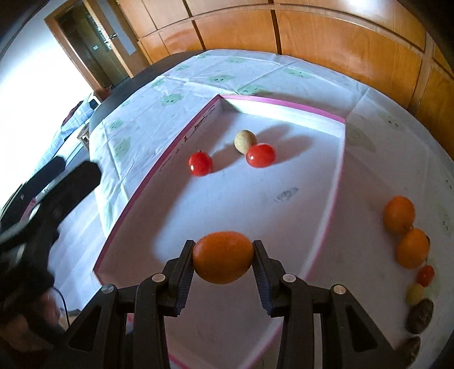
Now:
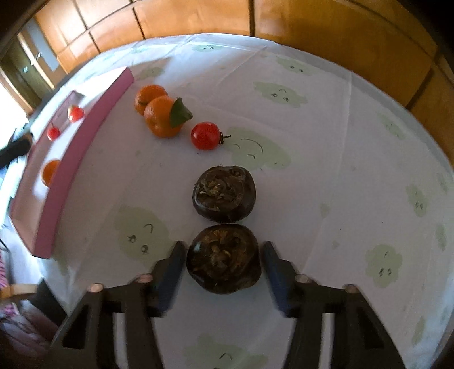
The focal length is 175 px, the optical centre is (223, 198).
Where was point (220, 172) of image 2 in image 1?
[428, 309]
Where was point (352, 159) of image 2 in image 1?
out of view
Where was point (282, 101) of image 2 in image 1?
[446, 231]
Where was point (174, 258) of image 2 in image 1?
on the gripper
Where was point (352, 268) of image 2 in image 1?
out of view
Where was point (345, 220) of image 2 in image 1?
out of view
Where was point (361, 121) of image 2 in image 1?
out of view
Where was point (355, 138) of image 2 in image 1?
out of view
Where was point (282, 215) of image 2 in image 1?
out of view
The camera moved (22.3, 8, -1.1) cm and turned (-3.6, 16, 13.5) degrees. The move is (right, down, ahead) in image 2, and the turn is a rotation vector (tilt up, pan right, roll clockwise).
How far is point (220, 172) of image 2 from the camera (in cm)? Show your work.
In image 1: (428, 309)
Lens distortion: too large to triangulate
Depth ≈ 12.2 cm
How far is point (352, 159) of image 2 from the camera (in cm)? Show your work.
In image 1: out of view, so can't triangulate
Depth ≈ 14.4 cm
